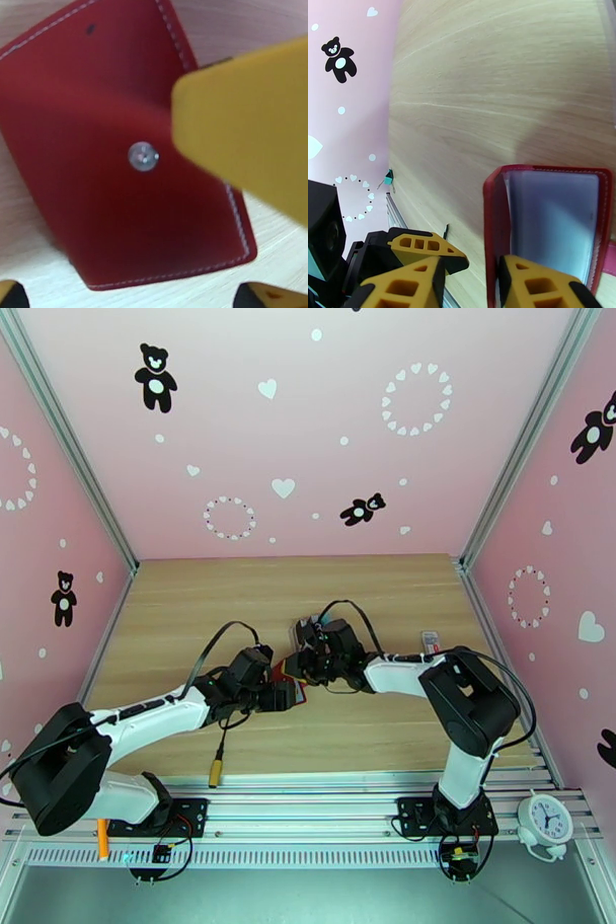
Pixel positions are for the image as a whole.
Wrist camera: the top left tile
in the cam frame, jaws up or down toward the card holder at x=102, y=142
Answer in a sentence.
In the wrist camera image, pointing straight at the card holder at x=102, y=142 requires the gripper to move up.
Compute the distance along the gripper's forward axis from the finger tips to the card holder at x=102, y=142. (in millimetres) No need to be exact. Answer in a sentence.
Measured along the approach axis, the fingertips are short of the card holder at x=102, y=142 by 30 millimetres.
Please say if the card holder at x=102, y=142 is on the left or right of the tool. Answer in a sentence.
With the gripper as reference, the card holder at x=102, y=142 sits to the left.
